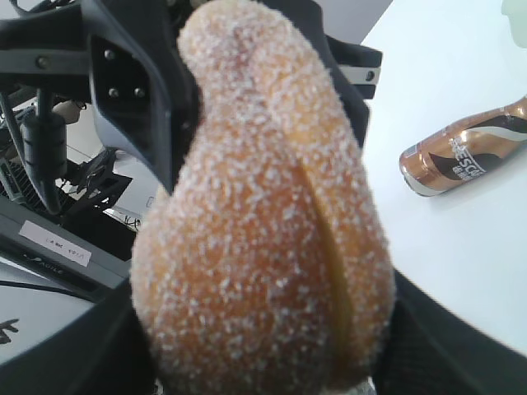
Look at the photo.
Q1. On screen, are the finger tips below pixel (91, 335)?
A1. no

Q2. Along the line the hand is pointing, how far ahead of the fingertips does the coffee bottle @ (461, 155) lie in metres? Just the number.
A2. 0.264

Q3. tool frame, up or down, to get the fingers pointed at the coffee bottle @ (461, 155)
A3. down

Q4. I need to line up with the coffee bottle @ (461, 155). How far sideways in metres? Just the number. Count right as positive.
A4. 0.199

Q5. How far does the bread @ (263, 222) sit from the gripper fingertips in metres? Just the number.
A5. 0.054

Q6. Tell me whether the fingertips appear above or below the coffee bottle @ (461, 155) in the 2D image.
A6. below

